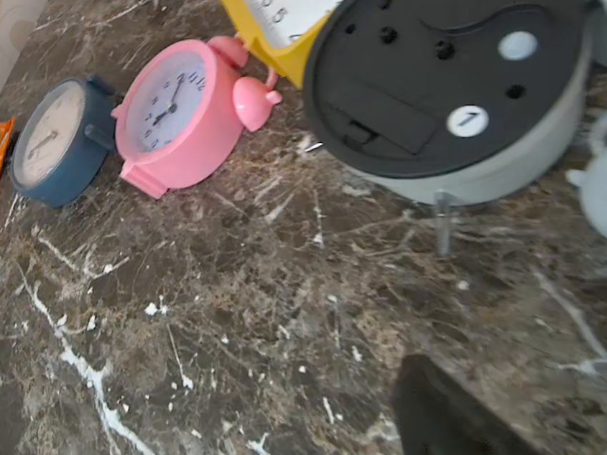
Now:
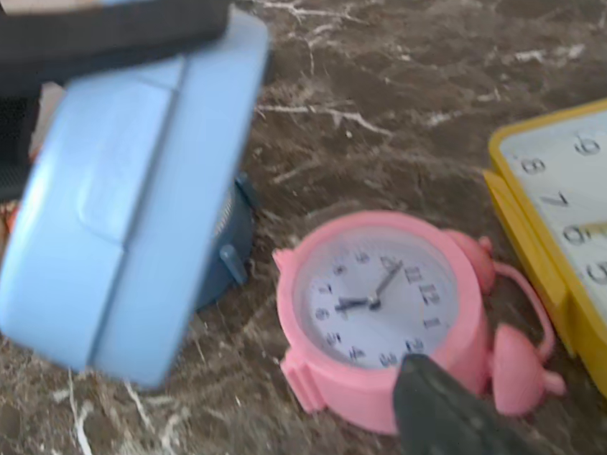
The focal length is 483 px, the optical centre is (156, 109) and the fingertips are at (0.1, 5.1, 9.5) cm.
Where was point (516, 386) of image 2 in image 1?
[253, 110]
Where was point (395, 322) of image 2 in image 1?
[185, 112]
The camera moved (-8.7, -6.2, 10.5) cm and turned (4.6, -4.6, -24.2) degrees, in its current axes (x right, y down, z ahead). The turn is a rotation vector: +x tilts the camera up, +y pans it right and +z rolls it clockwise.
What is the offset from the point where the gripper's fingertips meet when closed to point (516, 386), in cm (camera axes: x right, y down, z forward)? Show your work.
Match in image 1: (253, 110)
Lens distortion: small
With the camera's turn undone = (253, 110) rotated by (-4.6, 4.6, 24.2) degrees = (276, 197)
Parallax in x = 276 - 516 = -240 px
Pixels from centre = 276 - 156 = 120 px
Depth = (focal length * move right - pixels from centre * move ahead) / parallax = (483 * (-8.7) - 120 * 10.5) / (-240) = (-4202.1 - 1260) / (-240) = -5462.1 / (-240) = 22.8 cm
Right of the camera ≈ 17.0 cm
Down from the camera ≈ 12.3 cm
Offset = (right, down, depth) - fingertips = (17.0, 12.3, 22.8) - (0.1, 5.1, 9.5) = (16.9, 7.2, 13.3) cm
If I closed now, would that point be between the fingertips? no
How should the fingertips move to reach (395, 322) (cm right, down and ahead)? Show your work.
Match in image 1: (185, 112)
Lens distortion: small
With the camera's turn undone = (185, 112) rotated by (-4.6, 4.6, 24.2) degrees = (211, 170)
Parallax in x = 211 - 395 = -184 px
Pixels from centre = 211 - 156 = 55 px
Depth = (focal length * move right - pixels from centre * move ahead) / parallax = (483 * (-8.7) - 55 * 10.5) / (-184) = (-4202.1 - 577.5) / (-184) = -4779.6 / (-184) = 26.0 cm
Right of the camera ≈ 12.9 cm
Down from the camera ≈ 10.7 cm
Offset = (right, down, depth) - fingertips = (12.9, 10.7, 26.0) - (0.1, 5.1, 9.5) = (12.8, 5.6, 16.5) cm
If I closed now, would that point be between the fingertips? no
